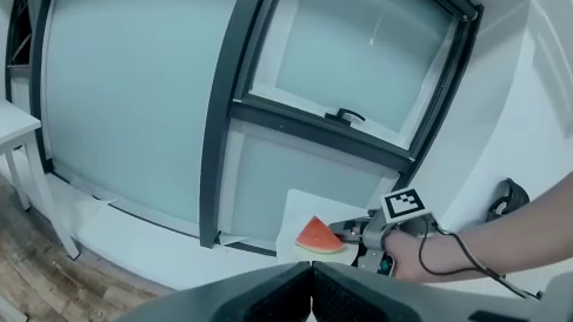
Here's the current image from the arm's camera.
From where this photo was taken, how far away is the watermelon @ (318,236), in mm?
293
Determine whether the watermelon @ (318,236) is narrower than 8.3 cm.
Yes
